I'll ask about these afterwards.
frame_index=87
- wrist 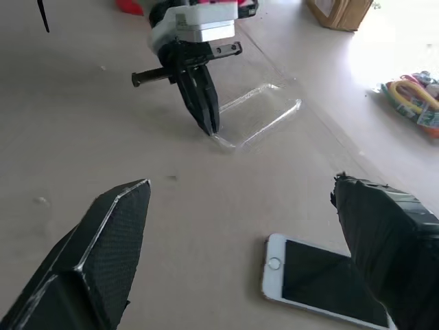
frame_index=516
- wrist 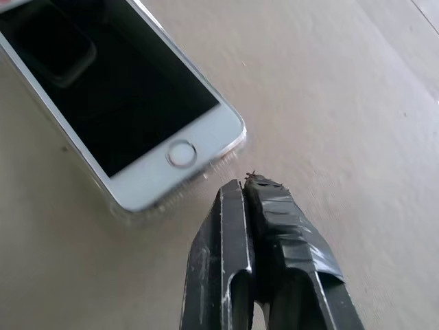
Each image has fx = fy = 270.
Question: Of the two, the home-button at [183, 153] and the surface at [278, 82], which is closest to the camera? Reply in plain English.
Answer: The home-button at [183, 153] sits closer.

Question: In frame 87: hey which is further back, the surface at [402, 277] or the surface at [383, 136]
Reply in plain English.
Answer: The surface at [383, 136] is further.

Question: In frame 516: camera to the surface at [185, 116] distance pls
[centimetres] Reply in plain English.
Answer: Approximately 11.2cm.

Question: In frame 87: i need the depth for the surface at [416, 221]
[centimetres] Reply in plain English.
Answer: Estimated at 6.3cm.

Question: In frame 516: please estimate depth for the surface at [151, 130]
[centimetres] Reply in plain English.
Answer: The surface at [151, 130] sits about 10.7cm away.

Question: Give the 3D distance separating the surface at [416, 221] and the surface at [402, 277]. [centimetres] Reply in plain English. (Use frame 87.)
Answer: Just about 1.4cm.

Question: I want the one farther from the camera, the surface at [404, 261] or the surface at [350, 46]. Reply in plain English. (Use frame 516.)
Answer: The surface at [350, 46] is further.

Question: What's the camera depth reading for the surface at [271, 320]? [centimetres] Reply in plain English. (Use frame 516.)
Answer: The depth is 6.3cm.

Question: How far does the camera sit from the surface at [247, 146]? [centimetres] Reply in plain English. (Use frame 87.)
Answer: Roughly 31.2cm from the viewpoint.

